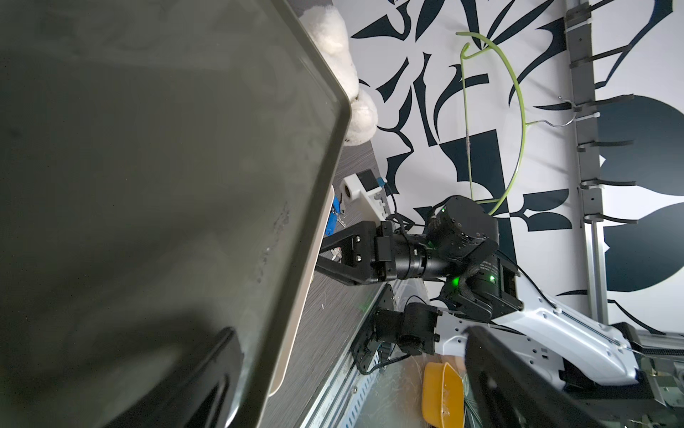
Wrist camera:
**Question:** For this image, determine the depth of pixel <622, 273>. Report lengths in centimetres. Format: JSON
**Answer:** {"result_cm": 55}

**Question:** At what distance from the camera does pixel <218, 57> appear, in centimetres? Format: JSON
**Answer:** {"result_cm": 11}

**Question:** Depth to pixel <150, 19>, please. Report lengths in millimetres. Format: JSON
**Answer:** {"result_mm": 88}

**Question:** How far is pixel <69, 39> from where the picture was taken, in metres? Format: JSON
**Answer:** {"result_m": 0.07}

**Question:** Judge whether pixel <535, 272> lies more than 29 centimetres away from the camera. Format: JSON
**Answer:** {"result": true}

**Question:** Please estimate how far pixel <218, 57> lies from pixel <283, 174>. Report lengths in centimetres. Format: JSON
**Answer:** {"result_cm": 6}

